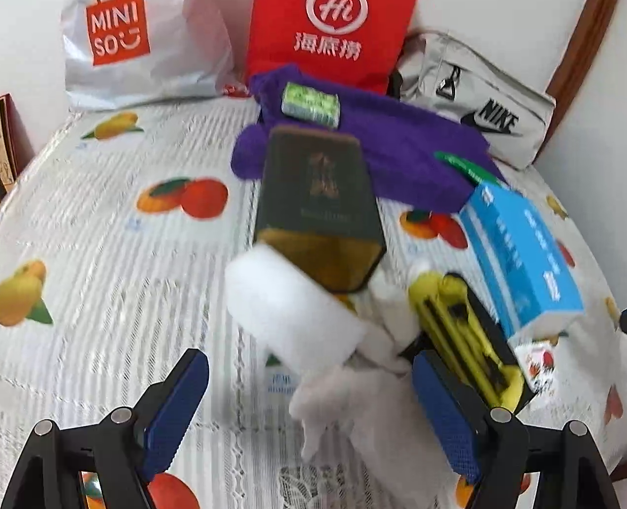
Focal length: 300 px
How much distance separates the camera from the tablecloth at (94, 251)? 19.4 cm
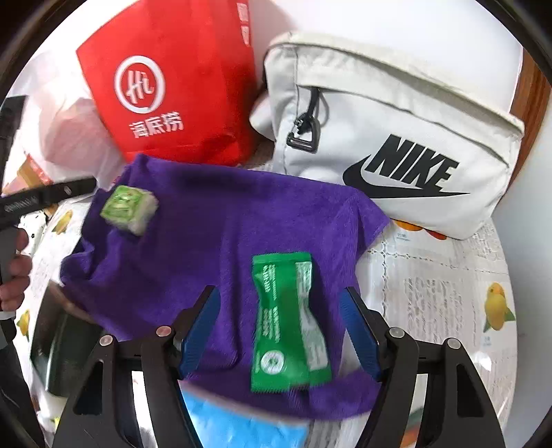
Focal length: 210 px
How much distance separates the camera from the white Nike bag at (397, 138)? 15.4 cm
